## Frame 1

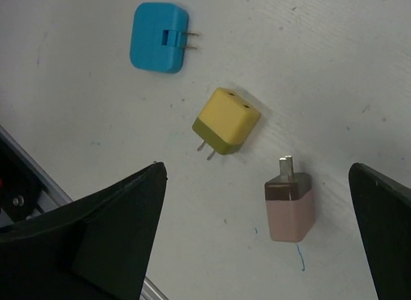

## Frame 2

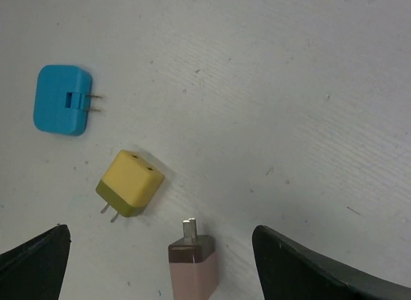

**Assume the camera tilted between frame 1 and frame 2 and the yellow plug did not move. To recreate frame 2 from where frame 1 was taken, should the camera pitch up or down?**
Up

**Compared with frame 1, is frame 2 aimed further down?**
No

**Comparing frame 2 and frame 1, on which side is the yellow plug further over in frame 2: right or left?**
Left

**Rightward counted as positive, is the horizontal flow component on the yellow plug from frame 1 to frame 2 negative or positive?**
Negative

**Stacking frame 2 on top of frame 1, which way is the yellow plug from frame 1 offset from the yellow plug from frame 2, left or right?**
Right

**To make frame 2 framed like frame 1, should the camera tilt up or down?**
Down

